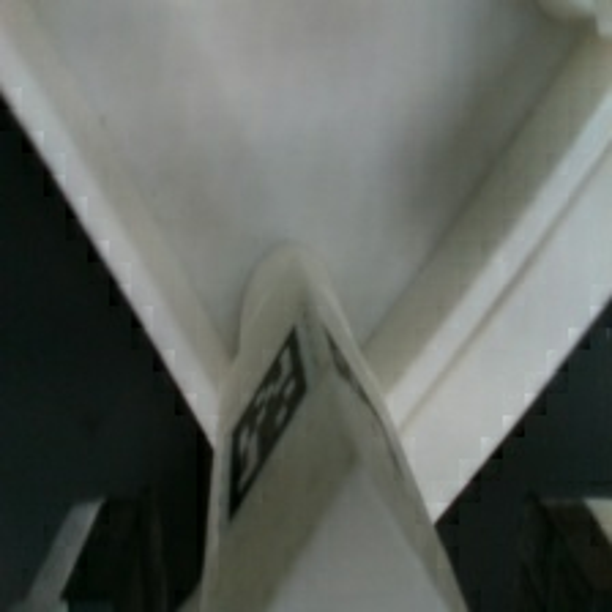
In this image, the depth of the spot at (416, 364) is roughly 12.5 cm.
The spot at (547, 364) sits 12.9 cm from the camera.
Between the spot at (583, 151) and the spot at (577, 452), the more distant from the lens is the spot at (577, 452).
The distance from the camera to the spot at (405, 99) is 13.8 cm.
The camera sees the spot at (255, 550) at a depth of 6.5 cm.
